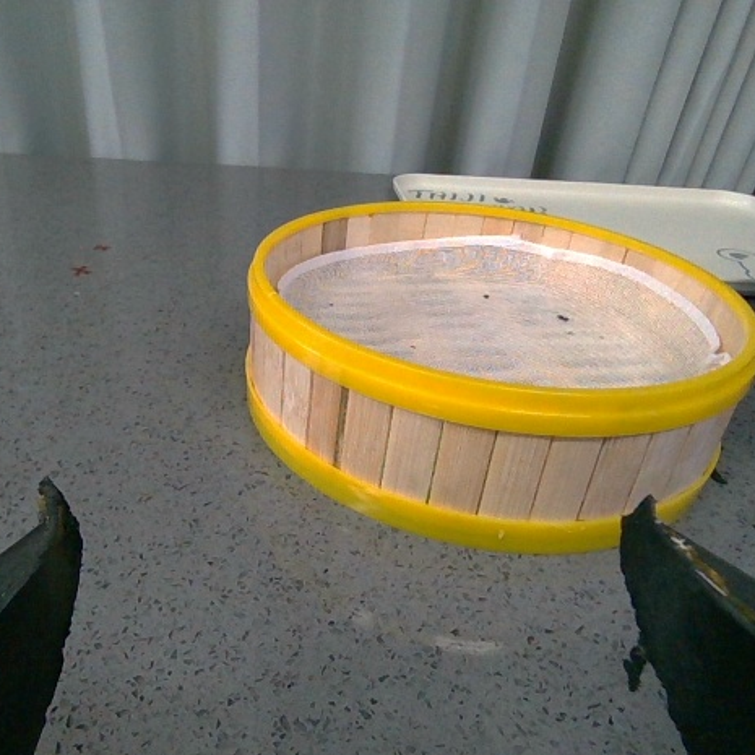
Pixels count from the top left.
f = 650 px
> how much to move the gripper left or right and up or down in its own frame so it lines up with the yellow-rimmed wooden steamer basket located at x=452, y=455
right 4.7cm; down 5.6cm
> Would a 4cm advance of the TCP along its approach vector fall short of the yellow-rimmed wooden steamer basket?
yes
